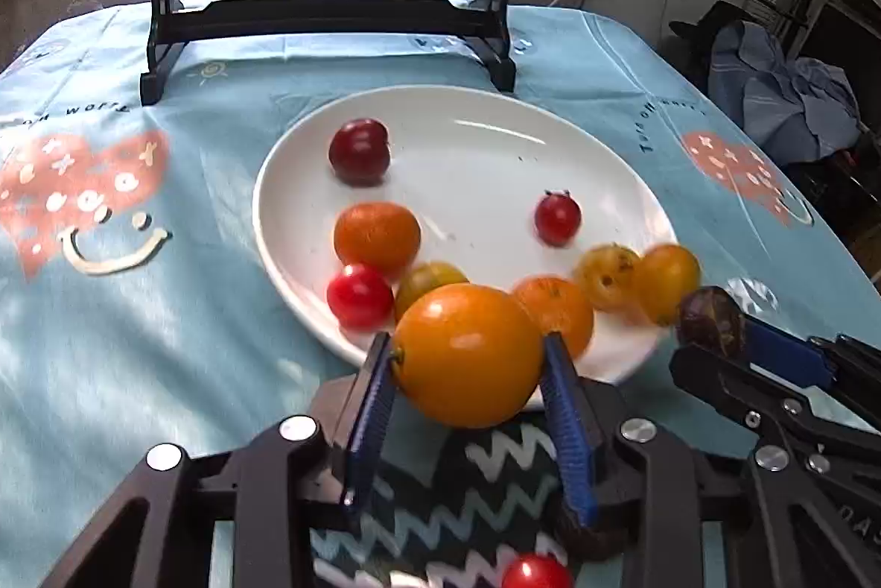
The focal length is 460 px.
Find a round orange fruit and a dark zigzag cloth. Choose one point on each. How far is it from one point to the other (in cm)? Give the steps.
Round orange fruit: pixel (467, 358), depth ≈ 9.9 cm
Dark zigzag cloth: pixel (459, 507), depth ≈ 17.0 cm
Gap in the image plane ≈ 9.1 cm
Depth gap = 17.0 - 9.9 = 7.1 cm
Distance = √(gap in the image plane² + depth gap²) = √(9.1² + 7.1²) = 11.5 cm
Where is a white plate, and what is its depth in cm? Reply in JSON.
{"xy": [489, 127], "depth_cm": 35.1}
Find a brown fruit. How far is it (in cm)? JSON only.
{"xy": [713, 324], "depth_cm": 14.3}
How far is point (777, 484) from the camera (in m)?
0.055
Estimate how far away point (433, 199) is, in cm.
29.5
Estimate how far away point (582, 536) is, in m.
0.152
